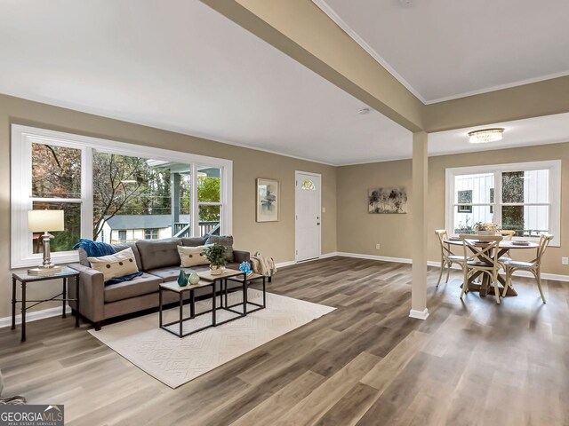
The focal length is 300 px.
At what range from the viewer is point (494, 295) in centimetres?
458

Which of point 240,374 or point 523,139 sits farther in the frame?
point 523,139

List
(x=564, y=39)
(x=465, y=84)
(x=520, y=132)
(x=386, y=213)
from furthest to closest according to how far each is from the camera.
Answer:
(x=386, y=213) > (x=520, y=132) > (x=465, y=84) > (x=564, y=39)

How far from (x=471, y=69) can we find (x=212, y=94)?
2582 mm

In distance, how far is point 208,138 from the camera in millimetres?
5344

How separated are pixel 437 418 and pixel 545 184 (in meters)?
5.86

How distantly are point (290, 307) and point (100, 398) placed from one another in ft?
7.67

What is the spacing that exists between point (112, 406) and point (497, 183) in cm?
718

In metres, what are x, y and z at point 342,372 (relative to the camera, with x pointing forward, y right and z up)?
(2.44, 0.47, -1.28)

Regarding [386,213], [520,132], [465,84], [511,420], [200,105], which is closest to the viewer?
[511,420]

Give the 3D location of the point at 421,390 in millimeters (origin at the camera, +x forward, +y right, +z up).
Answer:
(2189, 988, -1282)

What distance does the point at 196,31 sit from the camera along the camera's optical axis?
2219 millimetres

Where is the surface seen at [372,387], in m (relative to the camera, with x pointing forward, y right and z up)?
(2.23, 0.64, -1.28)

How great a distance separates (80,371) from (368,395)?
2.24m

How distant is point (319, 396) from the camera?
2.12 metres

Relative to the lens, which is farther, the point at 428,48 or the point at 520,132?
the point at 520,132

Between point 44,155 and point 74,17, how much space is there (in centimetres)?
228

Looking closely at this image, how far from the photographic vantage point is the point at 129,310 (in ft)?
11.4

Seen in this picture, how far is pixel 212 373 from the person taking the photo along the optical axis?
7.97 ft

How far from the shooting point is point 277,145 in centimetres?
608

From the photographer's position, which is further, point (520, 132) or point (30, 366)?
point (520, 132)

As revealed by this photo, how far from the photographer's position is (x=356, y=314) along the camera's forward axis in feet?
12.3

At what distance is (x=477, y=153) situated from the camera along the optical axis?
21.1 ft
